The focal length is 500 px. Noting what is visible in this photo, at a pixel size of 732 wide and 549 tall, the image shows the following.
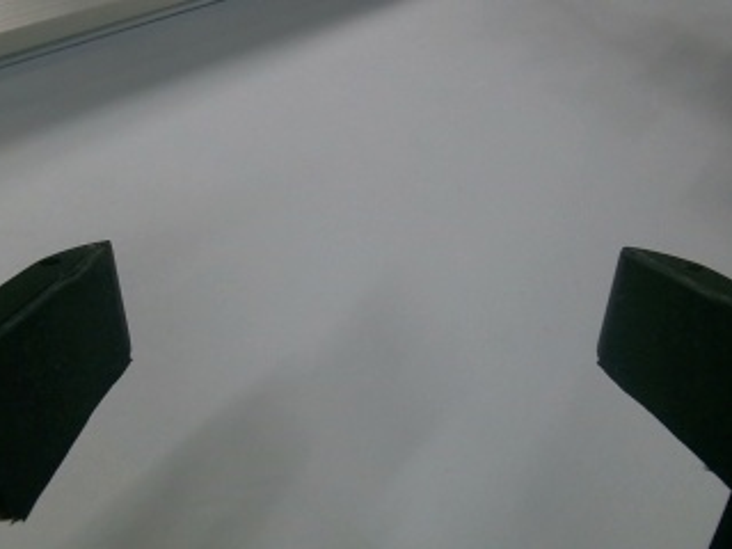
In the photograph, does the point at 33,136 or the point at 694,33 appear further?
the point at 694,33

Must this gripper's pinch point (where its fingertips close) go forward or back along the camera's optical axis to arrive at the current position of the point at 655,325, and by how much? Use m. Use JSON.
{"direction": "back", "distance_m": 0.031}

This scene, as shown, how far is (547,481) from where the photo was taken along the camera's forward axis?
15.4 cm

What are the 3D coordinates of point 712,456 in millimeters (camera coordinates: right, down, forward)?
(49, 26, 74)

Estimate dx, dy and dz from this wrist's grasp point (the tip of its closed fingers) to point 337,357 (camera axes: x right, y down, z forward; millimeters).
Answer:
(-11, 25, 48)

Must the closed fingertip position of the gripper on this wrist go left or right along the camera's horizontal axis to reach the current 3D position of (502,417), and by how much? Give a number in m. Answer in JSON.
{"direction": "right", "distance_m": 0.042}

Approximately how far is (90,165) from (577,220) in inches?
7.96

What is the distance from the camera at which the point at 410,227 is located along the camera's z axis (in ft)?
0.65

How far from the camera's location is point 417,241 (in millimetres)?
196

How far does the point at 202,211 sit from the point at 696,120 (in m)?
0.29

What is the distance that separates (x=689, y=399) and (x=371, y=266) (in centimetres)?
11.8

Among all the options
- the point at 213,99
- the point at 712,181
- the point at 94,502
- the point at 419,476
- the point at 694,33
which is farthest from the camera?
the point at 694,33

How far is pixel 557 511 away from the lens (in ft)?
0.49

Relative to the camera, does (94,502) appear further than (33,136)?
No

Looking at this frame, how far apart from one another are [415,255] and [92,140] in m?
0.13

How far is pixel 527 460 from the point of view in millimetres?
156

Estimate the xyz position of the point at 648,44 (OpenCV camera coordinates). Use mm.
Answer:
(187, -153, 343)

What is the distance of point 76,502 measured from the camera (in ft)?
0.39

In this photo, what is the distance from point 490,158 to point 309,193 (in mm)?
91

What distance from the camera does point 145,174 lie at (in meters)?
0.18

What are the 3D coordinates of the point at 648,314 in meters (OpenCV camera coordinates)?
(0.045, 0.006, 0.083)

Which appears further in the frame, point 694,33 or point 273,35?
point 694,33

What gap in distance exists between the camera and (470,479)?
14.8 centimetres

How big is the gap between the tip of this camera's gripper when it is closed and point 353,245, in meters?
0.08

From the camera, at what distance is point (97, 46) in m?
0.22

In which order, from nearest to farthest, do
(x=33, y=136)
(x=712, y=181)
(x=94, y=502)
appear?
(x=94, y=502)
(x=33, y=136)
(x=712, y=181)

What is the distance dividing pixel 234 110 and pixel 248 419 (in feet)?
0.45
